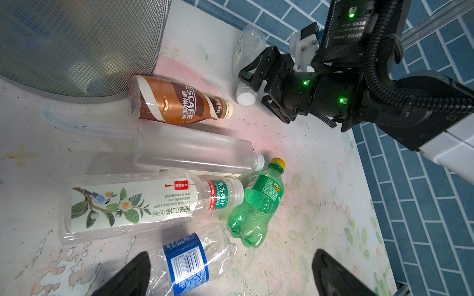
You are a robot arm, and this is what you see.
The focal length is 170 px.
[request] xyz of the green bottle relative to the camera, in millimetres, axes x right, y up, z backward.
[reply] (28, -79, -248)
